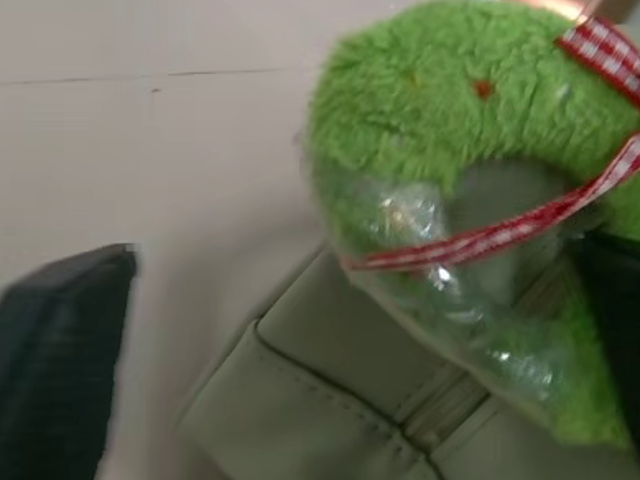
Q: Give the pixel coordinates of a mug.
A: mug not visible
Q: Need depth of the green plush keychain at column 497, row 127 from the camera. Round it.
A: 0.10m
